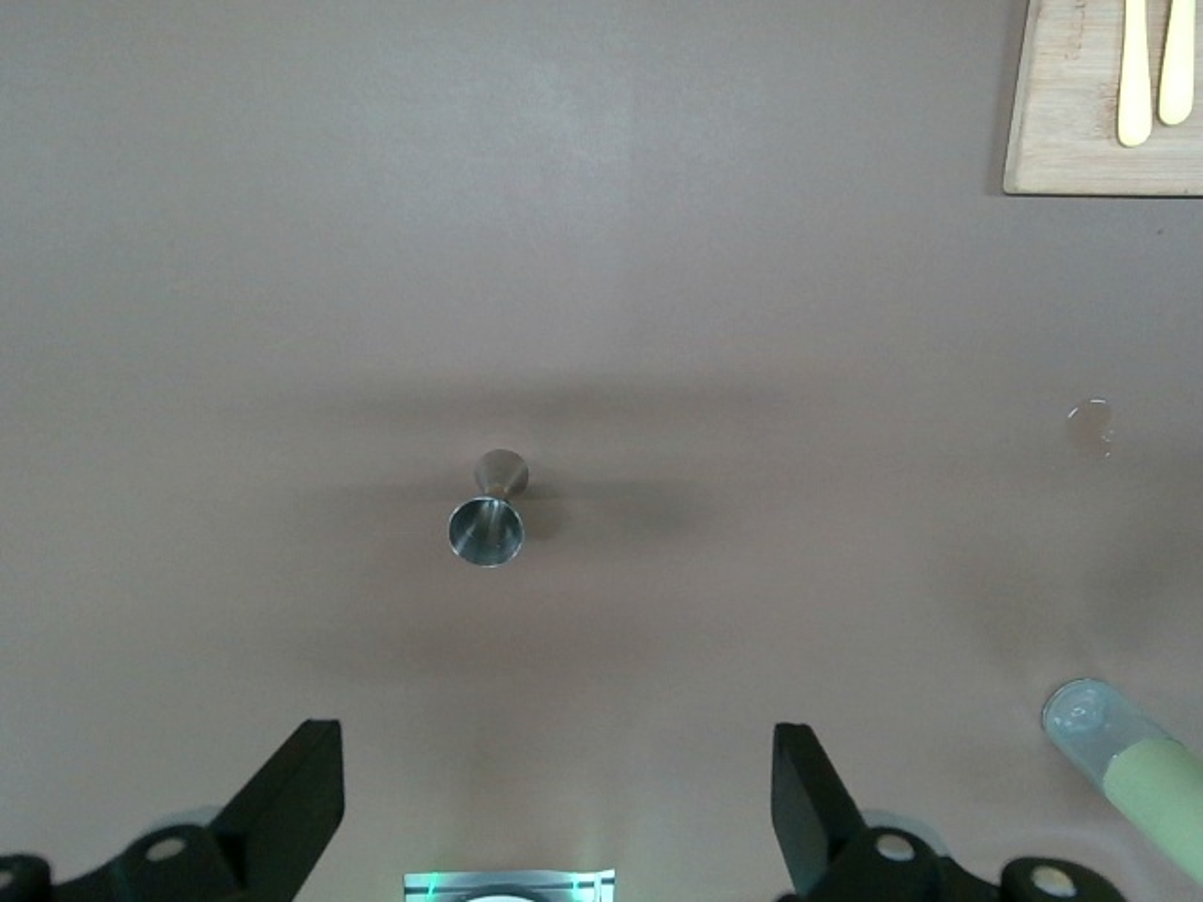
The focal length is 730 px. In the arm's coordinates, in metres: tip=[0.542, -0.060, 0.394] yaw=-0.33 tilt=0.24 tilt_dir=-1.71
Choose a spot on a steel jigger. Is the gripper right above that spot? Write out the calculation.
Steel jigger: pixel (491, 521)
Spot straight below the gripper: (567, 372)
Offset right in the picture ≈ -0.050 m
Offset up in the picture ≈ -0.072 m
Picture right, in the arm's axes = (cos(yaw), sin(yaw)) = (cos(-0.33), sin(-0.33)) = (0.946, -0.324)
Picture up, in the arm's axes = (-sin(yaw), cos(yaw)) = (0.324, 0.946)
Move = offset right × picture right + offset up × picture up = -0.050 × (0.946, -0.324) + (-0.072) × (0.324, 0.946) = (-0.071, -0.052) m
Target = tip + move = (0.542, -0.060) + (-0.071, -0.052) = (0.471, -0.112) m
Distance to move = √((-0.071)² + (-0.052)²) = 0.088 m
Lined up (within 0.02 m)? 0.088 ≥ 0.02, so no
